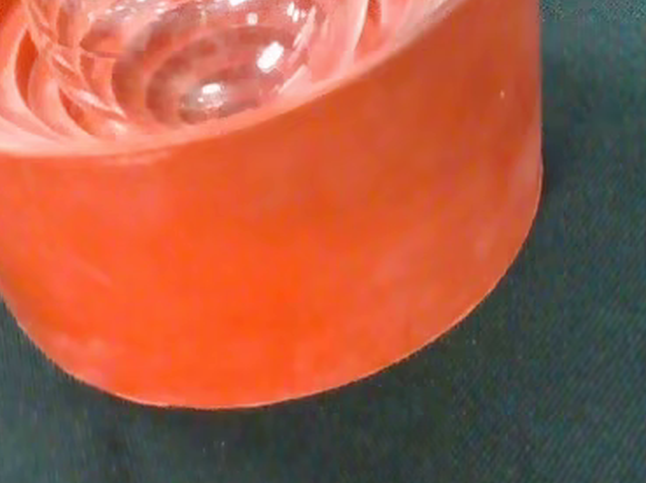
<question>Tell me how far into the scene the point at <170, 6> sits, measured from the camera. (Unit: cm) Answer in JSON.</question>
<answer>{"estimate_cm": 15.0}</answer>
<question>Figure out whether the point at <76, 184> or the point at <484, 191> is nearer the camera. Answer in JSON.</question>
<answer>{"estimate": "point at <76, 184>"}</answer>
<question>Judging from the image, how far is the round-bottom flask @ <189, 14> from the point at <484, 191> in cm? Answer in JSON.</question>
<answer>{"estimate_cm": 4.7}</answer>
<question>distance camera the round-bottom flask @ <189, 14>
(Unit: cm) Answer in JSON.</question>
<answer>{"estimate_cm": 15.0}</answer>
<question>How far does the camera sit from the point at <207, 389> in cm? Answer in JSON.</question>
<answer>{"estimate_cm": 14.7}</answer>
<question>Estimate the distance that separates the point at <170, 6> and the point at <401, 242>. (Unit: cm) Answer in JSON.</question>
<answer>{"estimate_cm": 4.7}</answer>
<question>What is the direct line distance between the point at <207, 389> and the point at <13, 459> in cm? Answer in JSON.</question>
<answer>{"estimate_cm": 3.1}</answer>
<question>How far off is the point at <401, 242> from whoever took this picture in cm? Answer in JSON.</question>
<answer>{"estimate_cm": 13.7}</answer>
